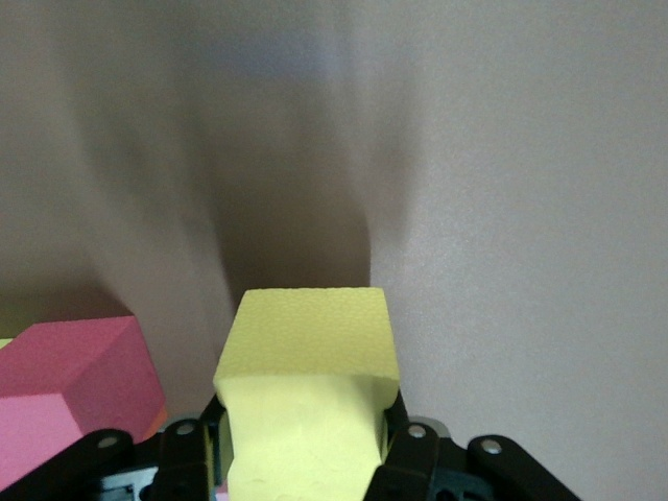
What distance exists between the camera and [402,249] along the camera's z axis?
0.190 meters

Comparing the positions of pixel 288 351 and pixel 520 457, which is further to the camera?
pixel 288 351

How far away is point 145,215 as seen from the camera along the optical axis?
18.9 cm

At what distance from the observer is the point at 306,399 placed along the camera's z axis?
0.418 feet

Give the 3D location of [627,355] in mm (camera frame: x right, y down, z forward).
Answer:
(151, 52, 208)

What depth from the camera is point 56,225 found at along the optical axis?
0.194 m

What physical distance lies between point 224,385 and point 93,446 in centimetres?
3.7

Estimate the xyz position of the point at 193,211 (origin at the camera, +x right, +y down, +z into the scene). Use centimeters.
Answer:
(-6.7, -2.0, 18.7)

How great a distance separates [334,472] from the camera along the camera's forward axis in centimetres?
13.7

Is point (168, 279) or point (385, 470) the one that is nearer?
point (385, 470)

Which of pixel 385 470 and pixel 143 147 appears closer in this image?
pixel 385 470

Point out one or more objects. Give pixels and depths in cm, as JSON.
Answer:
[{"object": "yellow cube", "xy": [309, 392], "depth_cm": 12.6}, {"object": "pink cube", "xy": [73, 392], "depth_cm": 16.8}]

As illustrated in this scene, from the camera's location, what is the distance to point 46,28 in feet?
0.523

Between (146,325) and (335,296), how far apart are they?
11.3 centimetres

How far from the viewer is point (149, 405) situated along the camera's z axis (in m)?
0.221

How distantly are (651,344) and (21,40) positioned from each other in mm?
319

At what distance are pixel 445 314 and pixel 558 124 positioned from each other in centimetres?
9.9

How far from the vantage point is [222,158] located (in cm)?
17.7
